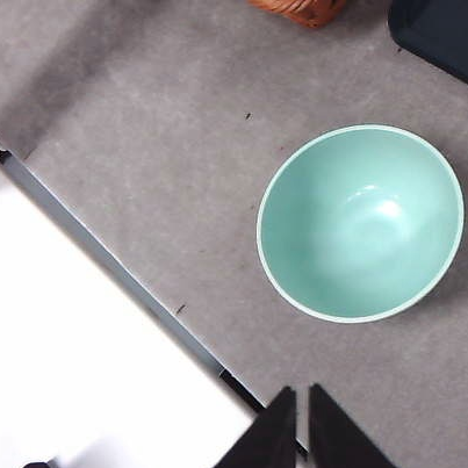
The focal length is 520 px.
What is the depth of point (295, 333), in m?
0.353
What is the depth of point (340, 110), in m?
0.385
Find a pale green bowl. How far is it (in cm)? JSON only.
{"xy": [361, 217], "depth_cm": 35.2}
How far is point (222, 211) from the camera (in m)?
0.395
